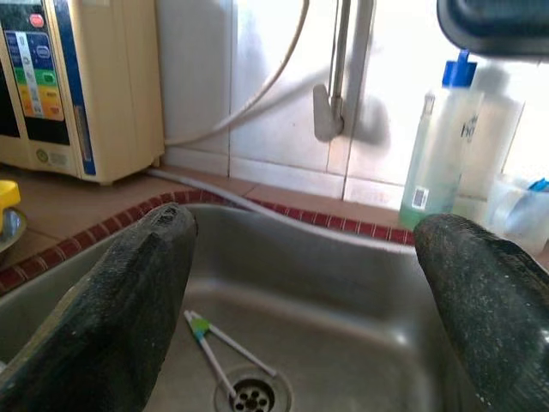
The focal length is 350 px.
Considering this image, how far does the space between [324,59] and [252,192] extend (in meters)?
0.214

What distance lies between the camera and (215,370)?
41.5 centimetres

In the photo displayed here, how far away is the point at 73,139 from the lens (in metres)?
0.441

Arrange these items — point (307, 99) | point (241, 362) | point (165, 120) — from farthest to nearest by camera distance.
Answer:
point (165, 120) > point (307, 99) > point (241, 362)

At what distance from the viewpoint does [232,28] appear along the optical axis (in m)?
0.497

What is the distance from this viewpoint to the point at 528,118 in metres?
0.412

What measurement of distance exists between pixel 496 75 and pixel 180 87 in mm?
442

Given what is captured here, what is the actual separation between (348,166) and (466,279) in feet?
1.435

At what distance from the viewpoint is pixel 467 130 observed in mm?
384

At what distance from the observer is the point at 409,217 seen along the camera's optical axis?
43.8 centimetres

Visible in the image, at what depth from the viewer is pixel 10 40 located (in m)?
0.417

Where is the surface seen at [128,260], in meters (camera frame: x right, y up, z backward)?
(-0.029, -0.012, -0.067)

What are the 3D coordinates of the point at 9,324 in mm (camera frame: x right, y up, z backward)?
(-229, -107, -295)

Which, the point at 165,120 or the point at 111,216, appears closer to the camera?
the point at 111,216

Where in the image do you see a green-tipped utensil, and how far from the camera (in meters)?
(200, 326), 0.467 meters

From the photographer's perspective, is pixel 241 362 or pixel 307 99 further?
pixel 307 99

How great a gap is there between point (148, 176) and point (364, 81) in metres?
0.354

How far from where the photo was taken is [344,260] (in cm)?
44.2

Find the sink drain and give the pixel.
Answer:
[253,395]
